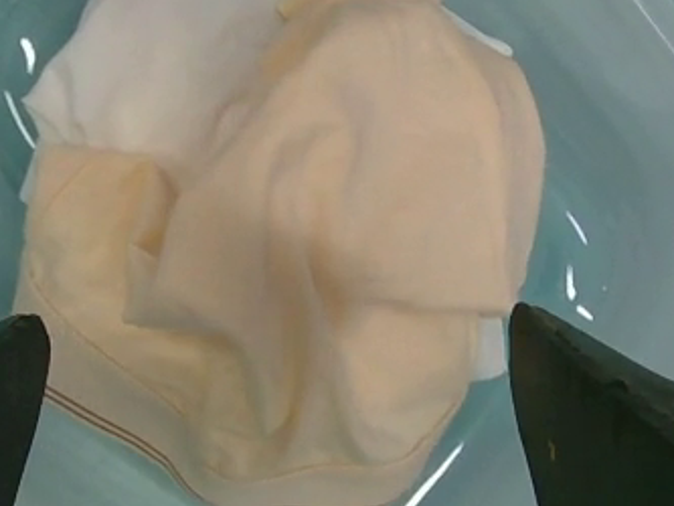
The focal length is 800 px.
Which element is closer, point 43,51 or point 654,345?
point 43,51

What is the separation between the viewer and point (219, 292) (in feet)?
0.614

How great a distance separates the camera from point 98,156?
23.0cm

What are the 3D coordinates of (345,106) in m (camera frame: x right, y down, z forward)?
(0.002, -0.037, 0.198)

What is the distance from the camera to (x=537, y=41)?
30.5 cm

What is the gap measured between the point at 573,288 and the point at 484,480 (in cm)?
8.6

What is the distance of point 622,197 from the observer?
0.327m

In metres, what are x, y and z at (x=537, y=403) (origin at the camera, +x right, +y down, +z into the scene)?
(0.033, 0.024, 0.133)

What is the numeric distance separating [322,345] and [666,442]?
123 mm

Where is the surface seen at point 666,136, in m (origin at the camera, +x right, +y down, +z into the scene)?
(0.133, -0.047, 0.327)

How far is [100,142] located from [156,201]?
0.024 metres

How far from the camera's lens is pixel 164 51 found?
0.231 meters

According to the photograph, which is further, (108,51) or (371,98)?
(108,51)

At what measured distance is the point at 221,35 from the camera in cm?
23.5

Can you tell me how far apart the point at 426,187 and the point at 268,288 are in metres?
0.051

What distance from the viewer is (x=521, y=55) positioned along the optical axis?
0.304 metres

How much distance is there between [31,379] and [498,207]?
0.141 meters

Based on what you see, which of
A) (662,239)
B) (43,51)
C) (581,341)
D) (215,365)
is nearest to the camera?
(581,341)

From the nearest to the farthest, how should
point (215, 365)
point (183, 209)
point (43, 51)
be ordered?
point (183, 209)
point (215, 365)
point (43, 51)

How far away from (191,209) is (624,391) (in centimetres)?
11.5

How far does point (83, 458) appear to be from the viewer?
0.285 meters

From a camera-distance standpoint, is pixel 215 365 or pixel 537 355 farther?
pixel 215 365

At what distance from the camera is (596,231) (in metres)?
0.326
